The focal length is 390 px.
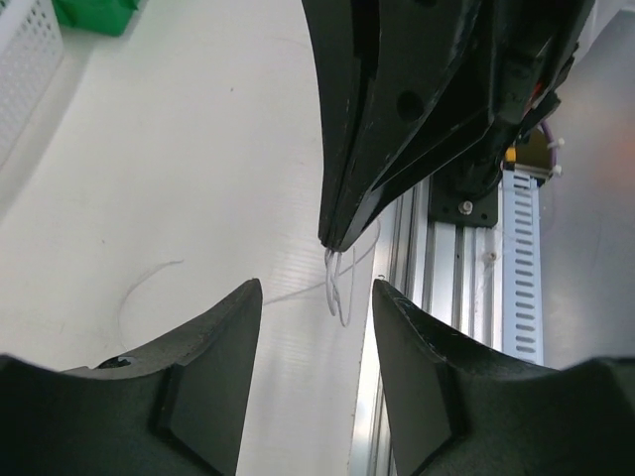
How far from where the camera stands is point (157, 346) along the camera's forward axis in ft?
0.28

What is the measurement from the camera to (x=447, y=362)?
0.07 metres

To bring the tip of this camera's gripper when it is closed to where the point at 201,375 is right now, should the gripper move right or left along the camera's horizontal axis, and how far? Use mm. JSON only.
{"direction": "left", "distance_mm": 22}

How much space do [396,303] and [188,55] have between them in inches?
17.42

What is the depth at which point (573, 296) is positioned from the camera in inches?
14.97

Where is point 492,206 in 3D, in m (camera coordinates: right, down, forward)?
(0.177, -0.038, 0.398)

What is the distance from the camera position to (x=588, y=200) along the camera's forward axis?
16.41 inches

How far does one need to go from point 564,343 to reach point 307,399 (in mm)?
247

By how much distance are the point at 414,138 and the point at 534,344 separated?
12.47 inches

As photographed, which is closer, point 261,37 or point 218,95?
point 218,95

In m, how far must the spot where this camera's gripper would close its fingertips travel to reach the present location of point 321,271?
0.22

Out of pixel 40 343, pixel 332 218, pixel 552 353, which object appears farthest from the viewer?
pixel 552 353

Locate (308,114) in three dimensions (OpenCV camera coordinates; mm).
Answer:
(-13, -143, 429)

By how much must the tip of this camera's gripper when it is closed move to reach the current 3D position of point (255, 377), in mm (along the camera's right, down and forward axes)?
(-54, 98, 187)

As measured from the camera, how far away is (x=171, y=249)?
369 mm

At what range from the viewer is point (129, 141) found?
40.4 cm

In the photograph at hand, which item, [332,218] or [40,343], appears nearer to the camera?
[332,218]

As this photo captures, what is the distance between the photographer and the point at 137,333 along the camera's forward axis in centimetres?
34.2

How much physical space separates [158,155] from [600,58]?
545 millimetres

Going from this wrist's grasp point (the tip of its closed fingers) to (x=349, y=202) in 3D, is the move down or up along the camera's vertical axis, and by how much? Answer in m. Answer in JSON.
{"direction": "up", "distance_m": 0.032}

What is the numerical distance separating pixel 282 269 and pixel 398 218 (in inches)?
5.06

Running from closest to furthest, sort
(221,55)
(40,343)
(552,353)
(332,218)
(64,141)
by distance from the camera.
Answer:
1. (332,218)
2. (40,343)
3. (552,353)
4. (64,141)
5. (221,55)

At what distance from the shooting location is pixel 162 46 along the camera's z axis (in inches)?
17.63

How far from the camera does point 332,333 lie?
0.35m

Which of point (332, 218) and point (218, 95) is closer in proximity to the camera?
point (332, 218)

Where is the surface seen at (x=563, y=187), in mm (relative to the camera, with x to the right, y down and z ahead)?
(265, -61, 420)
